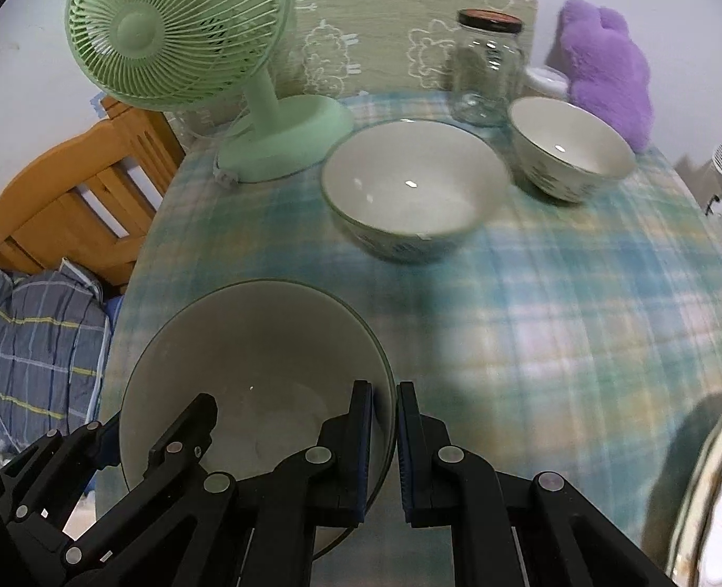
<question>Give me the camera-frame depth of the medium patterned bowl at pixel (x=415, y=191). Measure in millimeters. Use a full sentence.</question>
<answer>From where the picture was taken, the medium patterned bowl at pixel (x=415, y=191) is about 244 mm away.</answer>
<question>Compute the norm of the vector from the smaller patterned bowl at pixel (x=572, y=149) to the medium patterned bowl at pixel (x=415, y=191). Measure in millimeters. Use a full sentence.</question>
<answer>The vector from the smaller patterned bowl at pixel (x=572, y=149) to the medium patterned bowl at pixel (x=415, y=191) has a length of 178 mm.</answer>
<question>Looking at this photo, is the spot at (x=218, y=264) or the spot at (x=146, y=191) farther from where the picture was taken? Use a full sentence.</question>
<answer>Seen from the camera, of the spot at (x=218, y=264) and the spot at (x=146, y=191) the further one is the spot at (x=146, y=191).</answer>
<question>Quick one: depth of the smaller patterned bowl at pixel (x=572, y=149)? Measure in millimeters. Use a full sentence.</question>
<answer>The smaller patterned bowl at pixel (x=572, y=149) is at a depth of 248 mm.</answer>
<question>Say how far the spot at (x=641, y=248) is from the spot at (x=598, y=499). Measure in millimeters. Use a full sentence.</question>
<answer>The actual distance between the spot at (x=641, y=248) and the spot at (x=598, y=499) is close to 232 mm.</answer>
